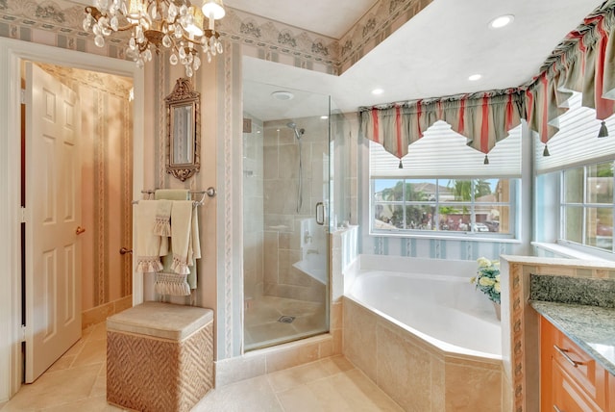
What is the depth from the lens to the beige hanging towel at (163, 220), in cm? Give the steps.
Edges: (163, 199), (162, 236)
Physical size parallel to the image plane ≈ 23.8 cm
Apparent size = √((163 - 162)² + (236 - 199)²) = 37 px
Focal length ≈ 260 px
Distance = focal length · physical size / apparent size = 260 · 23.8 / 37 = 167.2 cm
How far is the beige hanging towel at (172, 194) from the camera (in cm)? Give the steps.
Edges: (154, 194), (190, 194)
Physical size parallel to the image plane ≈ 23.8 cm
Apparent size = 190 - 154 = 36 px
Distance = focal length · physical size / apparent size = 260 · 23.8 / 36 = 171.9 cm
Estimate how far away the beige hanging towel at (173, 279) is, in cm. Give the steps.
Edges: (171, 252), (171, 296)
Physical size parallel to the image plane ≈ 29.2 cm
Apparent size = 296 - 252 = 44 px
Distance = focal length · physical size / apparent size = 260 · 29.2 / 44 = 172.5 cm
